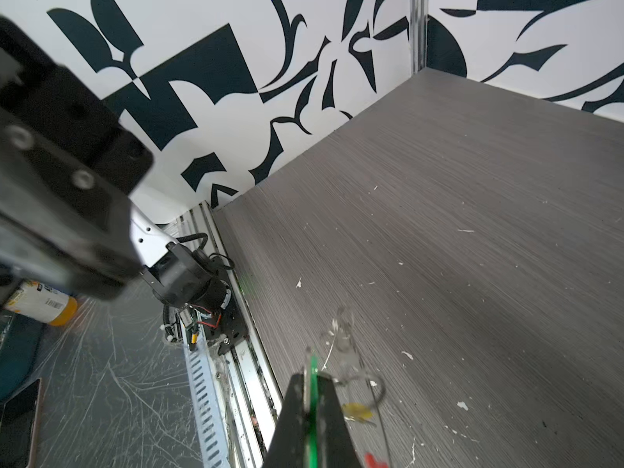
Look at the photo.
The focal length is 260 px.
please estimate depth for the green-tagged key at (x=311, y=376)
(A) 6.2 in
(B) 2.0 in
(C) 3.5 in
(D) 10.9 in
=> C
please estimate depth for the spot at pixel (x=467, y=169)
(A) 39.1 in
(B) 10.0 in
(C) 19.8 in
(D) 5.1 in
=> C
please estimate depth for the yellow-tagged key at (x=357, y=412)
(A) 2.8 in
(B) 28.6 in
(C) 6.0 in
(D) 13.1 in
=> D
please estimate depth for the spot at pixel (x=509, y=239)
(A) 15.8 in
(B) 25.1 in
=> A
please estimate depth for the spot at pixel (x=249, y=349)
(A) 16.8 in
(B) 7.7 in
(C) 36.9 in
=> A
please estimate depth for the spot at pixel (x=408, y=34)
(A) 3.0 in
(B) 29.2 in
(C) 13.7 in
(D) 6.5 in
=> B
